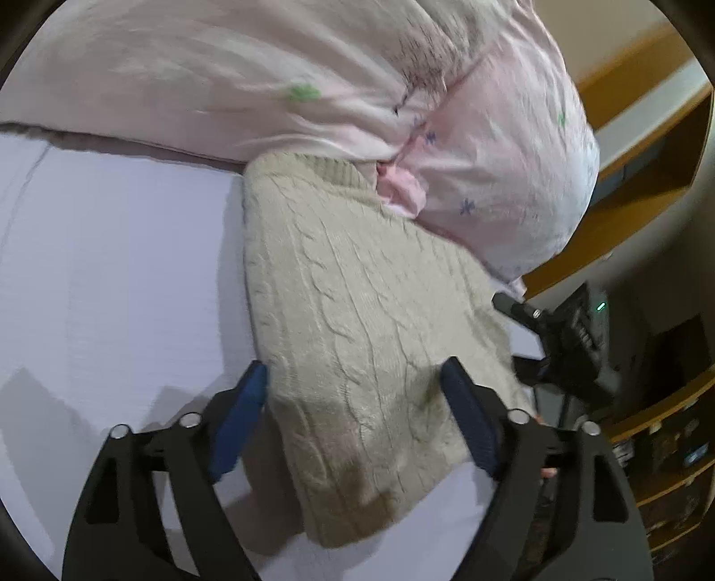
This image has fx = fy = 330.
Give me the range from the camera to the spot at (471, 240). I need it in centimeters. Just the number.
36.8
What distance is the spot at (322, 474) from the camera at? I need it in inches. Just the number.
3.7
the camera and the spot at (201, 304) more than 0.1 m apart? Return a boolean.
True
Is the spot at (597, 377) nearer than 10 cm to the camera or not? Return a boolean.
False
